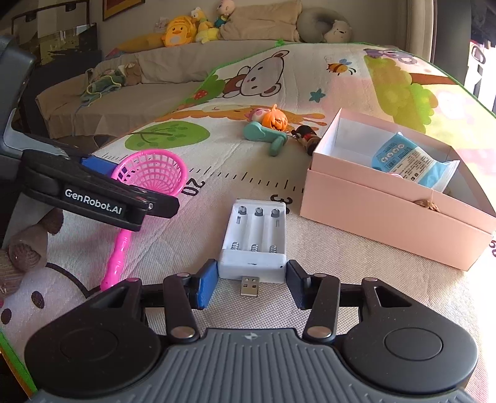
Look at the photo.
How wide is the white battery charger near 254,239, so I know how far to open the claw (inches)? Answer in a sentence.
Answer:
The white battery charger near 254,239 has a width of 1.6 inches.
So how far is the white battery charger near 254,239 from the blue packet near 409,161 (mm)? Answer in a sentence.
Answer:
The estimated distance from the blue packet near 409,161 to the white battery charger near 254,239 is 200 millimetres.
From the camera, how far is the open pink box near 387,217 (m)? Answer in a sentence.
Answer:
Measured from the camera, the open pink box near 387,217 is 0.171 metres away.
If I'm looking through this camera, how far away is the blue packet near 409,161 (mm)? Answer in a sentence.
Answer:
The range from the camera to the blue packet near 409,161 is 213 millimetres.
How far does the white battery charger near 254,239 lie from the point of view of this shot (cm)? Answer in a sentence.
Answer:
Along the camera's viewing axis, the white battery charger near 254,239 is 15.5 centimetres out.
